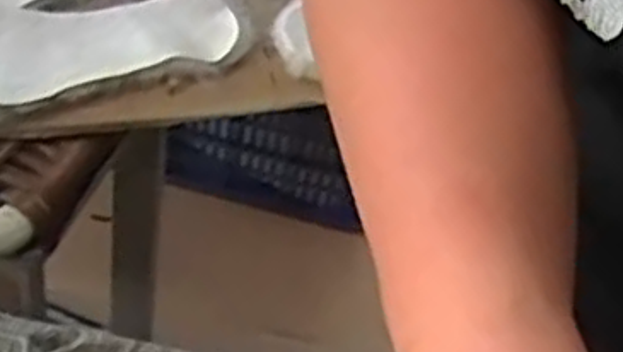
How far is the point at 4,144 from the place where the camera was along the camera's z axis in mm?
619

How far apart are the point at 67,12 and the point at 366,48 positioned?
1.320 feet

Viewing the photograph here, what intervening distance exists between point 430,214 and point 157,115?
1.326 ft

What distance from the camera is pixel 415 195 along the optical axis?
0.284 m

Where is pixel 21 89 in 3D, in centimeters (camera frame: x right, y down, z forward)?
(-17.9, -5.3, 61.9)

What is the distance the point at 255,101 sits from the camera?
672 millimetres

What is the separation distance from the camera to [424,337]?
0.267 metres

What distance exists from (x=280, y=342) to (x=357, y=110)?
1025 millimetres

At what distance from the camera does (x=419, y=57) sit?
30.9cm

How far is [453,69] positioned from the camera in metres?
0.303

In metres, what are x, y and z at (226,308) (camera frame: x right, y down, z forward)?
(-0.105, 0.161, 1.266)

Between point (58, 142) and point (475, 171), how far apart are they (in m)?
0.404

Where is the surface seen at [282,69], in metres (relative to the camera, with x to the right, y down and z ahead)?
(-0.020, -0.071, 0.687)

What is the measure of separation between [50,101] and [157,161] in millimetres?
235

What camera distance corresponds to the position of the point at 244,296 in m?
1.282

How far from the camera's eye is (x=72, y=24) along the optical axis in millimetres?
667

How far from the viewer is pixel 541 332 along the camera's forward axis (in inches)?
9.91
